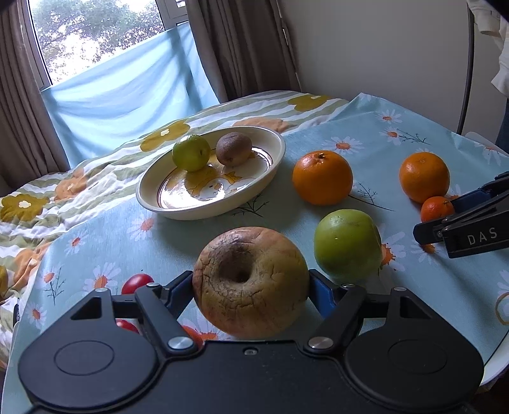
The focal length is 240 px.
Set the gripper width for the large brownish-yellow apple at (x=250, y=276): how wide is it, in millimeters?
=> Maybe 65 mm.
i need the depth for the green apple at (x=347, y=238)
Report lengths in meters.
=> The camera is 0.147 m from the green apple at (x=347, y=238).
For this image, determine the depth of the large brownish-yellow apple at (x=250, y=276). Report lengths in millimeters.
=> Estimated at 125 mm.
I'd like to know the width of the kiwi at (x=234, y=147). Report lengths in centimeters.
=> Somewhere near 4.8 cm.
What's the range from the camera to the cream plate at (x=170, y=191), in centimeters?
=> About 31.0 cm from the camera.
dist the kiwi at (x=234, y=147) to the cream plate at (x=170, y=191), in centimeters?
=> Close to 10.5 cm.
